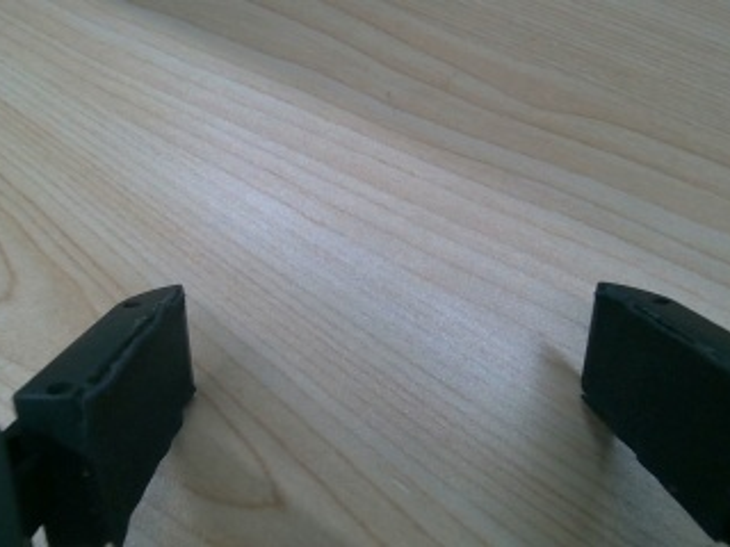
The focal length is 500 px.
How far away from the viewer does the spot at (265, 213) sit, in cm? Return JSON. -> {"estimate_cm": 12.3}
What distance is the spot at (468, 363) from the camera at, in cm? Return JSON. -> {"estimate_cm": 10.6}
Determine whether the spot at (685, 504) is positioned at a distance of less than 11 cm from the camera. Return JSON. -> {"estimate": true}
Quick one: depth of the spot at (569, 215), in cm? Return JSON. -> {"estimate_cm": 12.6}
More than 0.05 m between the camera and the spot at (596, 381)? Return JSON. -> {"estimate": true}
